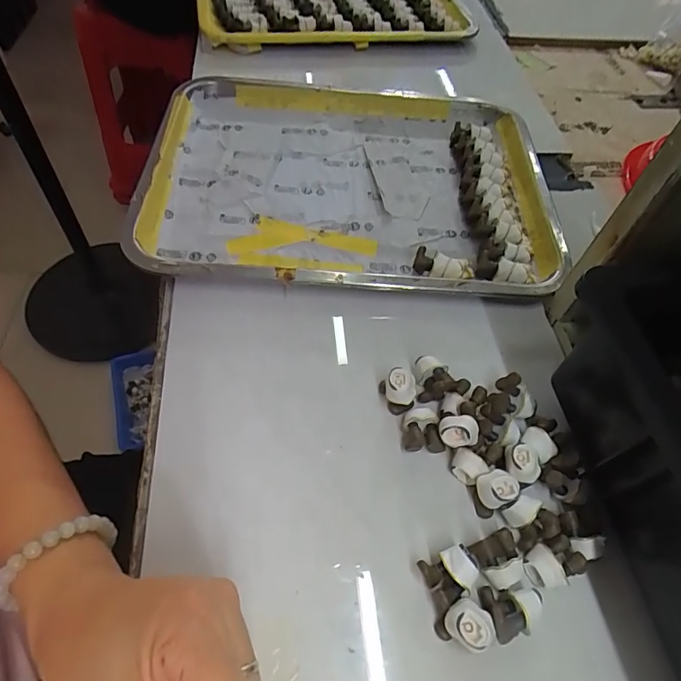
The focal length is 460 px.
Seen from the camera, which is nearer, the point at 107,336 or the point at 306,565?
the point at 306,565

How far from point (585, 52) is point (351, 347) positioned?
0.621 meters

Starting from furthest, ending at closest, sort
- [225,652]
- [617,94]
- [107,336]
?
[107,336] > [617,94] > [225,652]

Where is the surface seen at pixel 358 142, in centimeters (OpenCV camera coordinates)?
(1.8, -19.6, 46.0)

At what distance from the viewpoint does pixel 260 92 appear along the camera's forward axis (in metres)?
0.464

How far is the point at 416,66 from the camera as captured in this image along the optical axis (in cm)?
60.7

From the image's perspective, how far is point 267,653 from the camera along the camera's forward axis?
0.230 metres

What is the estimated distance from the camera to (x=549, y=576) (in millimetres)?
249

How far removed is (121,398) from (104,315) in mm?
305

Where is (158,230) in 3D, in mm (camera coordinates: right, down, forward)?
(-146, -88, 371)

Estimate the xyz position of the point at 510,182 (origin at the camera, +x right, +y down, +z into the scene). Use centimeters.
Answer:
(16.2, -15.0, 44.0)

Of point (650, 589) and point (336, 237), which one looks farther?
point (336, 237)

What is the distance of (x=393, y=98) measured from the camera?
48.9cm

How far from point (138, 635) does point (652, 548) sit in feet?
0.870

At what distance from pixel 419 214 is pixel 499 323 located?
0.410 ft

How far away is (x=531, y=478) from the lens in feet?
0.894

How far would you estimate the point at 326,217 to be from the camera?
397 mm

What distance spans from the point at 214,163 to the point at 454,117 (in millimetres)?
247

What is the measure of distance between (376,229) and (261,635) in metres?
0.300

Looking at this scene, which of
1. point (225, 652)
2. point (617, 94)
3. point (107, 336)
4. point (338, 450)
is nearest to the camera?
point (225, 652)

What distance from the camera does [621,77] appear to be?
0.620 metres

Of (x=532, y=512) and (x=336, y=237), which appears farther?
(x=336, y=237)

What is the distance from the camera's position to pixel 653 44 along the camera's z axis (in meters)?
0.623
